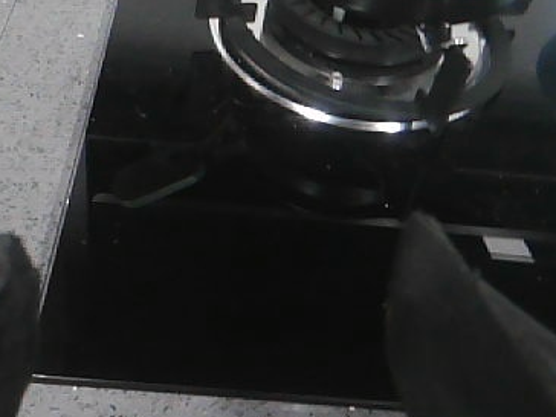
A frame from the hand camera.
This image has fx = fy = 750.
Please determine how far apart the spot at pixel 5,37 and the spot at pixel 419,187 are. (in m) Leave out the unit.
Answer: 0.25
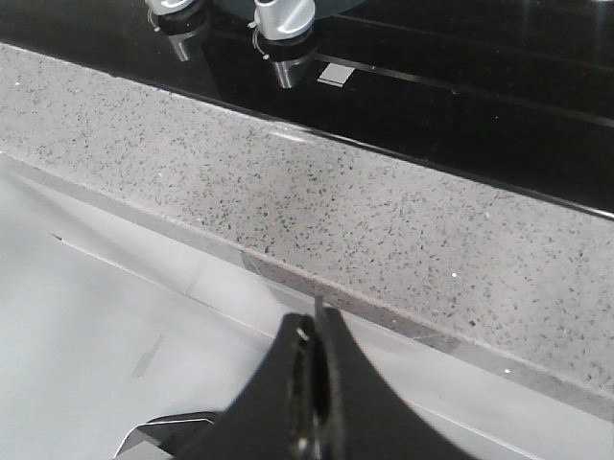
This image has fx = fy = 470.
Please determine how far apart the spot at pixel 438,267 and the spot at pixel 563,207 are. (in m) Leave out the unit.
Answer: 0.07
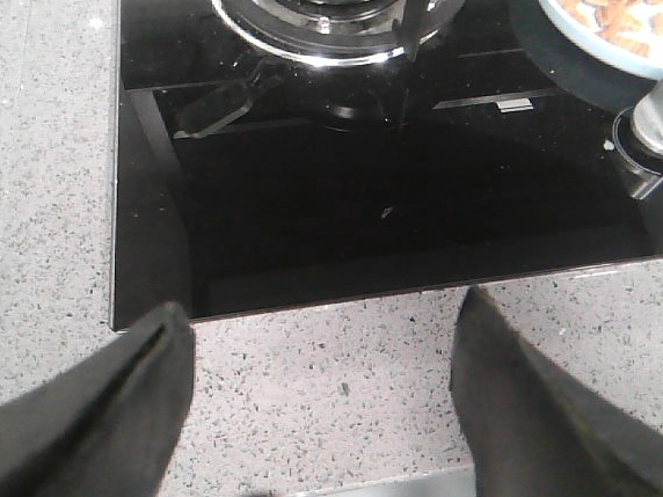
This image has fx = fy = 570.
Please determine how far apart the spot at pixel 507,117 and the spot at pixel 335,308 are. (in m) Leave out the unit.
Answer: 0.16
